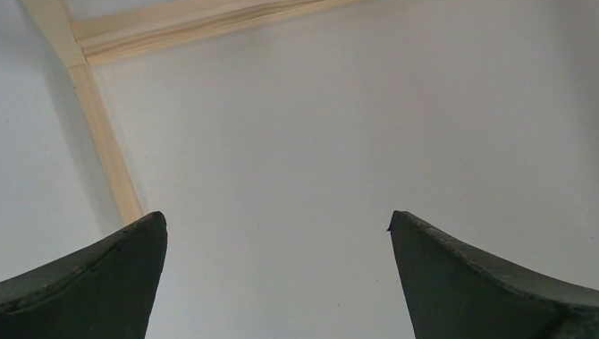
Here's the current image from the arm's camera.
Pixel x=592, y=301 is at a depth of 2.5 in.
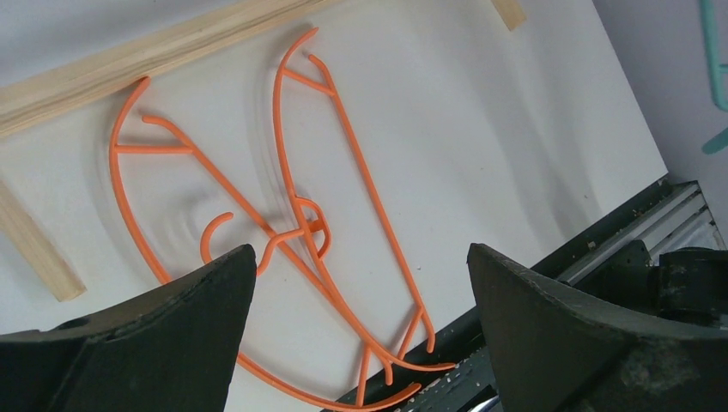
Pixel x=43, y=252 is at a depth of 10.5 in.
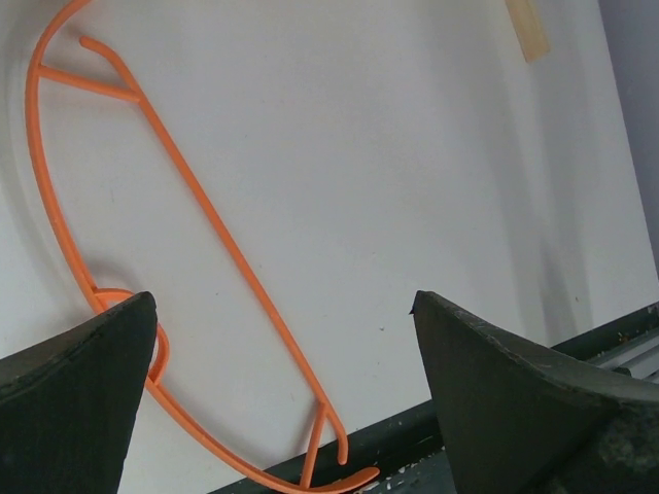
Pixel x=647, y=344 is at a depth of 24.5 in.
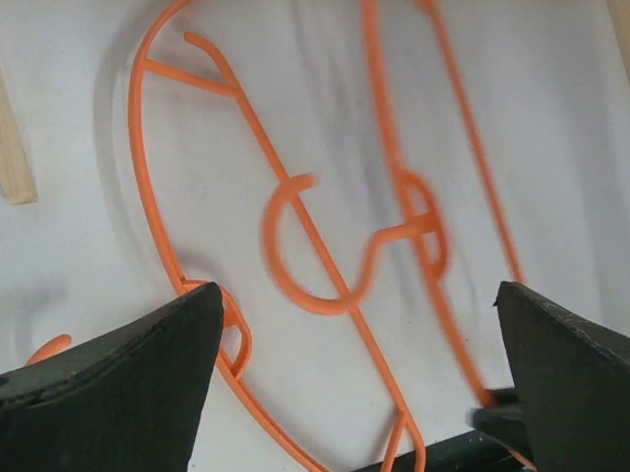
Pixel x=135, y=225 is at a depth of 11.1 in.
